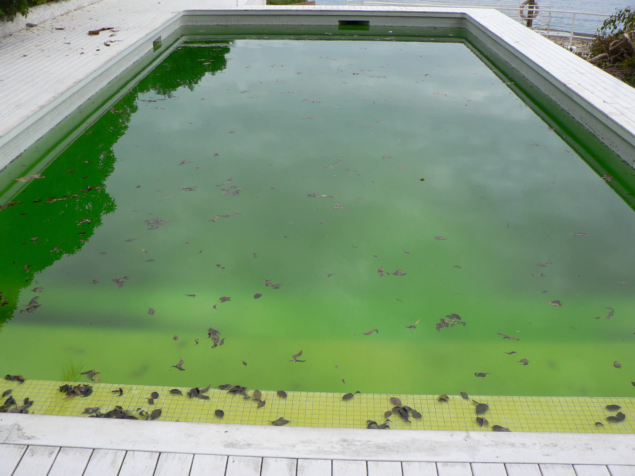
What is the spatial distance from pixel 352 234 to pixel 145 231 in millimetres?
1426

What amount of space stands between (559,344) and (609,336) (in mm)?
285

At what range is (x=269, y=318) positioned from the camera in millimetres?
2602

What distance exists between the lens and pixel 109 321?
100.0 inches

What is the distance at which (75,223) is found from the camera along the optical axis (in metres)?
3.37

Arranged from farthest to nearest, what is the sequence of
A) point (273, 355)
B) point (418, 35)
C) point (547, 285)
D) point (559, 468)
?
1. point (418, 35)
2. point (547, 285)
3. point (273, 355)
4. point (559, 468)

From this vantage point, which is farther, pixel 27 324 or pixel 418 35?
pixel 418 35

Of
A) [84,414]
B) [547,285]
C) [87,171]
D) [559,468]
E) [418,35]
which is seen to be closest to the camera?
[559,468]

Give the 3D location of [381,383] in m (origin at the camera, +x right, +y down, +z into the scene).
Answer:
(0.30, 0.67, 2.21)

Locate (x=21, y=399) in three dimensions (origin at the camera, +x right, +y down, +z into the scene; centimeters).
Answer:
(-126, 69, 203)

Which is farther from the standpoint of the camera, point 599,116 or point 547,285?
point 599,116

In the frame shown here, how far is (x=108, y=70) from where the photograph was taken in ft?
19.8

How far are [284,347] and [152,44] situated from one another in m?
6.98

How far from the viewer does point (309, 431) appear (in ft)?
5.80

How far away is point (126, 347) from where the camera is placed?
2381 millimetres

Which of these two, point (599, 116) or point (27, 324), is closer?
point (27, 324)

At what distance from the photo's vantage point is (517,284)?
9.37ft

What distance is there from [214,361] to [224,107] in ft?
12.6

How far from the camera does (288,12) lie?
31.1 feet

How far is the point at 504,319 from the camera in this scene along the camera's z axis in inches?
102

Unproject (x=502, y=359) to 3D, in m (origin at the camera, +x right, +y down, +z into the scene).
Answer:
(0.91, 0.60, 2.35)

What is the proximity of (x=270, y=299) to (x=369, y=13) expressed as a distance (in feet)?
27.8

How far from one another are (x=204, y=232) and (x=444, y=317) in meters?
1.69
